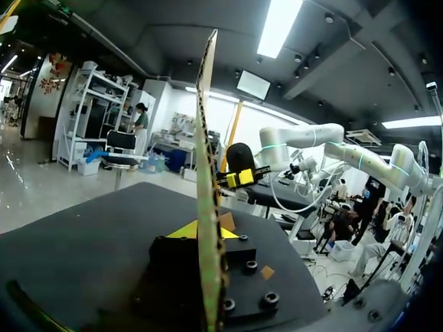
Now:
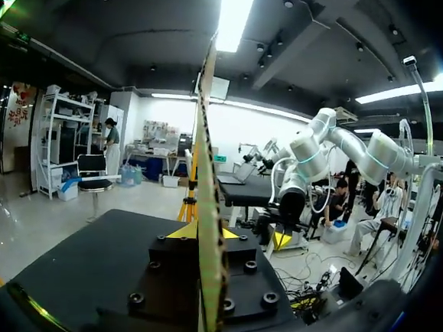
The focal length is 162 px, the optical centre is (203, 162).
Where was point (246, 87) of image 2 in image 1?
[278, 95]
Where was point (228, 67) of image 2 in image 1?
[265, 73]
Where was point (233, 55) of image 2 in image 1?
[272, 61]
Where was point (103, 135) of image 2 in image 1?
[132, 119]
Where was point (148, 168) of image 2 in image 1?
[171, 159]
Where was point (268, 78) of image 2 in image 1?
[302, 90]
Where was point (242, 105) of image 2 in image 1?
[273, 112]
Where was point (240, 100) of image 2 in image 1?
[272, 108]
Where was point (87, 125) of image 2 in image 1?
[118, 106]
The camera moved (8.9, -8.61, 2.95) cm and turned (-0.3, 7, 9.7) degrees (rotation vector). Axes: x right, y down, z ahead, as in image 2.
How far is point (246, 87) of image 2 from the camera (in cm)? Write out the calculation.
In image 1: (278, 95)
Lens distortion: too large to triangulate
Depth ≈ 440.8 cm
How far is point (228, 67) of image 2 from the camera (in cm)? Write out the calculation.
In image 1: (265, 73)
Lens distortion: too large to triangulate
Depth ≈ 382.7 cm
